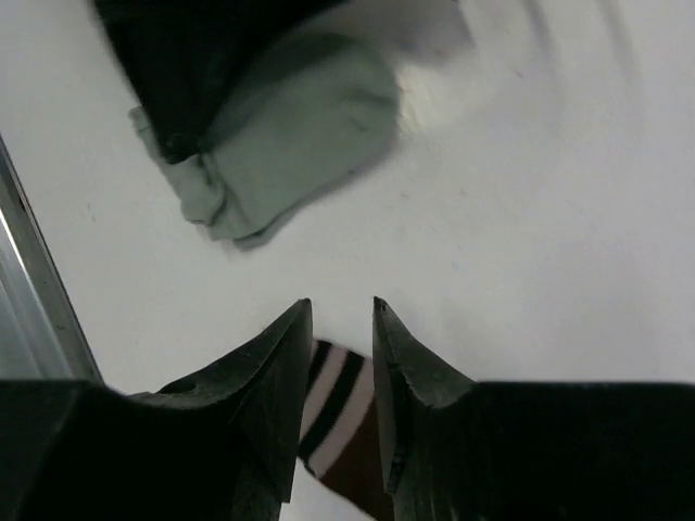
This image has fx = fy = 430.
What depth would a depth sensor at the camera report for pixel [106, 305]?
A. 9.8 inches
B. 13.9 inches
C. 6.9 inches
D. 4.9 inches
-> A. 9.8 inches
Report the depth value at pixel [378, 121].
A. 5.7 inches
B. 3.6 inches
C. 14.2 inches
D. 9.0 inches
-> D. 9.0 inches
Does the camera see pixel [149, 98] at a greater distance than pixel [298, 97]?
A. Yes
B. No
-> B. No
